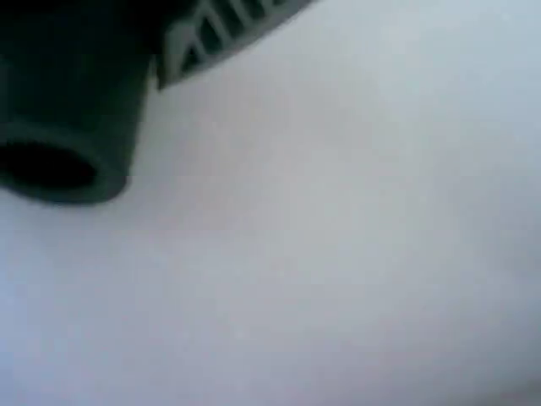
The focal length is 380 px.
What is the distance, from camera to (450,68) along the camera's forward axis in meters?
0.121

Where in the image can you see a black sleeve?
(68, 127)

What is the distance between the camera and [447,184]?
13.6 centimetres

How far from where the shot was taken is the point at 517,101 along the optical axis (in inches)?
4.81

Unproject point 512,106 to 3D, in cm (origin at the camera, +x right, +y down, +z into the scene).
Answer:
(7.9, -2.9, 12.3)

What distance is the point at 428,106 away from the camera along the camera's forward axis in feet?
0.415

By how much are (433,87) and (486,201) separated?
0.046 metres

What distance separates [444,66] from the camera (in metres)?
0.121

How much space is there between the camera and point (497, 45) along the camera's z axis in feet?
0.382

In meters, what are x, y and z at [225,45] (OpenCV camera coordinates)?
(-0.009, -0.032, 0.081)

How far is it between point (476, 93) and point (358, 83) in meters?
0.037

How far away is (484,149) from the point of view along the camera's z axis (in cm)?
12.9

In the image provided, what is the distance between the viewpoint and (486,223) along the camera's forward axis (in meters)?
0.140

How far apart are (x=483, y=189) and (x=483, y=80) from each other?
1.47 inches
